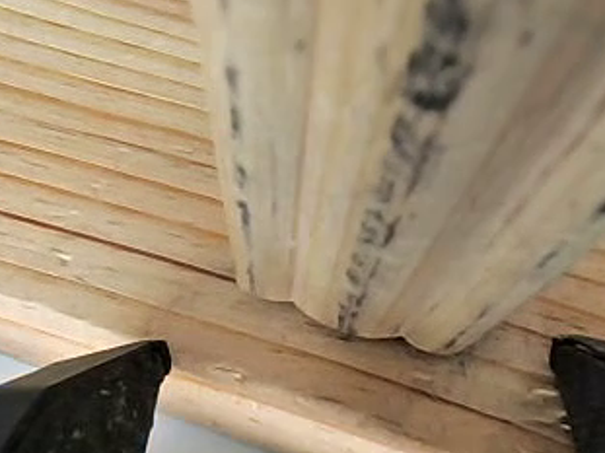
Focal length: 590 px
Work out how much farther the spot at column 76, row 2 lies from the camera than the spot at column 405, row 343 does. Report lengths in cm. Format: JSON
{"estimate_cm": 6.4}
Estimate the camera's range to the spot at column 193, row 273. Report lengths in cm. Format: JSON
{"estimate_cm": 10.6}
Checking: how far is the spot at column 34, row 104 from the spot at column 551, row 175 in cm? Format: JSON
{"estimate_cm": 11.1}
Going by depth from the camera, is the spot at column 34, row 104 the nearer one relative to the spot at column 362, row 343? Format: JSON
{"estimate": false}
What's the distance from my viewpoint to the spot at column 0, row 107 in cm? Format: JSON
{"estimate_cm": 13.3}
